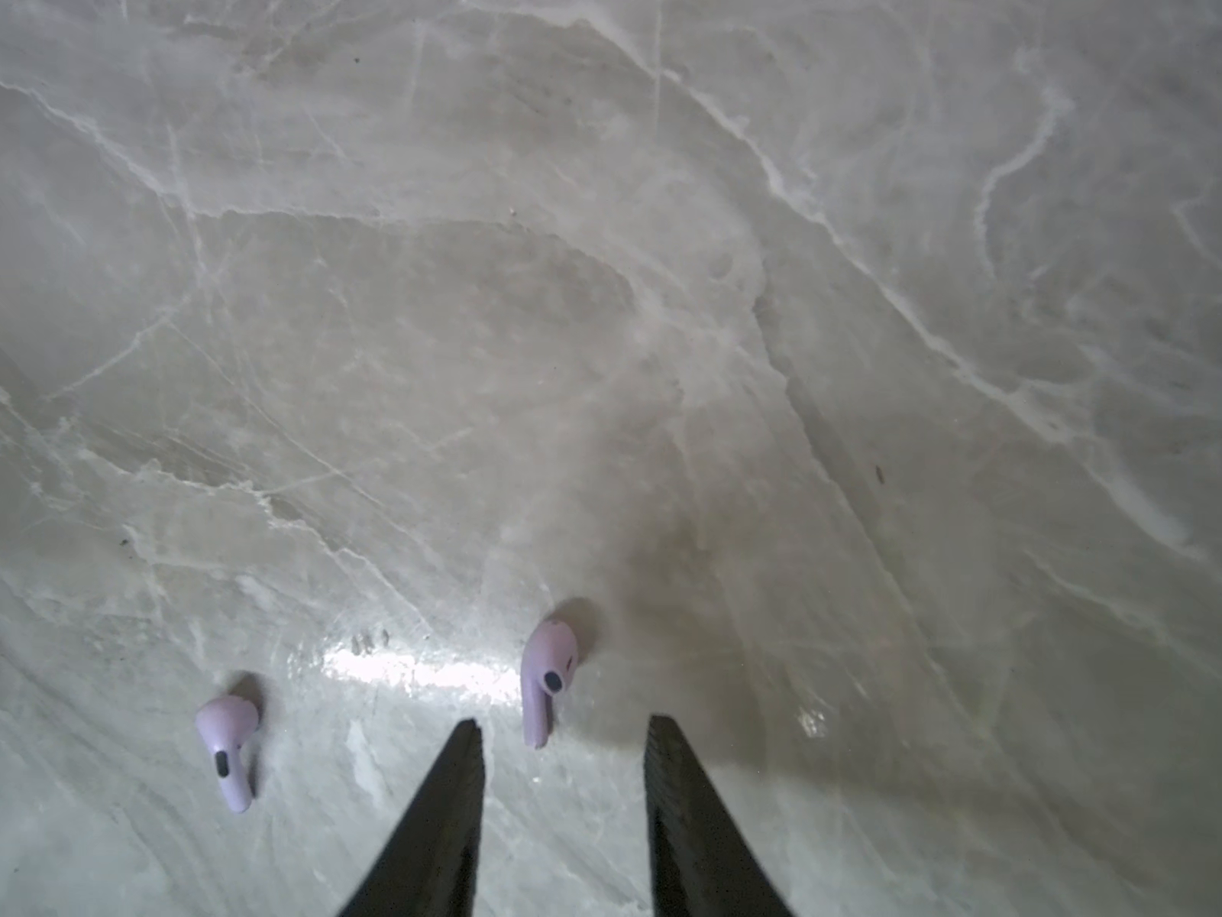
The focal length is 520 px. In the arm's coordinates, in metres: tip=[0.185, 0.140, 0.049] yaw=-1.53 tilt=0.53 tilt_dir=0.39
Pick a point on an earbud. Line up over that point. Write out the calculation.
Earbud: at (550, 657)
Going straight down, the gripper lands at: (588, 667)
Error right in the image ≈ -0.009 m
Error up in the image ≈ 0.004 m
Image right, in the arm's axes = (cos(yaw), sin(yaw)) = (cos(-1.53), sin(-1.53)) = (0.041, -0.999)
Image up, in the arm's axes = (-sin(yaw), cos(yaw)) = (0.999, 0.041)
Move = error right × image right + error up × image up = -0.009 × (0.041, -0.999) + 0.004 × (0.999, 0.041) = (0.004, 0.009) m
Goal = tip + move = (0.185, 0.140) + (0.004, 0.009) = (0.189, 0.149) m
Length of the move = √(0.004² + 0.009²) = 0.010 m
Lined up before the move (within 0.02 m)? 0.010 < 0.02, so yes
